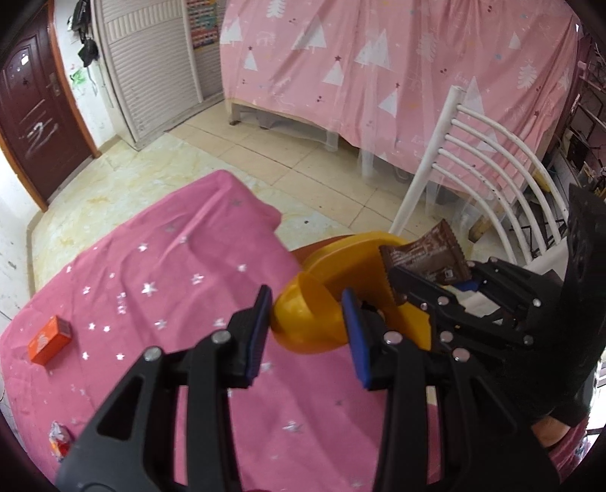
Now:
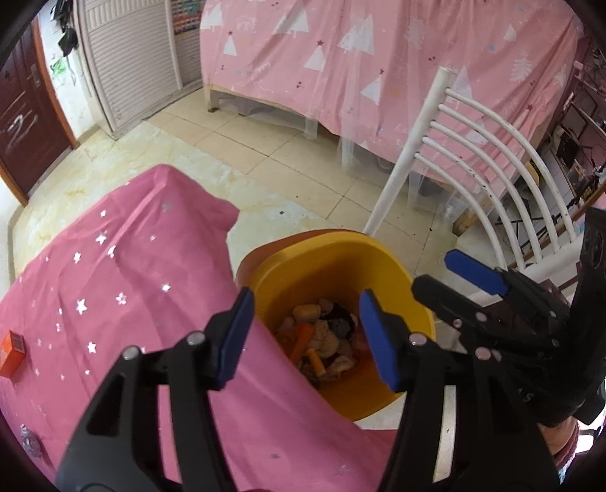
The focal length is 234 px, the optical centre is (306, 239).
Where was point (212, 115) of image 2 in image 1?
[234, 128]
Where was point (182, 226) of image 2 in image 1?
[253, 220]
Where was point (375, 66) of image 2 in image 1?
[391, 80]
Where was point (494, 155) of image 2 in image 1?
[503, 164]
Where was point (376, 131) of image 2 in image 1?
[394, 143]
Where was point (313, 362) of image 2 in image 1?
hidden
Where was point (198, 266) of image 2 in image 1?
[271, 250]
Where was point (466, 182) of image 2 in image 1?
[480, 190]
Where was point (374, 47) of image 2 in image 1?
[389, 62]
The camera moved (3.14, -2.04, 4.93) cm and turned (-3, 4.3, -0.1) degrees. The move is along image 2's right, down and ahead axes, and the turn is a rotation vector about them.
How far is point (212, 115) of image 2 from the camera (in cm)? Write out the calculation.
Same point in image 1: (234, 128)
Lens distortion: too large to triangulate
Depth by eye ≈ 152.6 cm
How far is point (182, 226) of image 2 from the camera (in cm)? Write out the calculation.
Same point in image 1: (253, 220)
Lens distortion: too large to triangulate
Depth by eye ≈ 17.0 cm
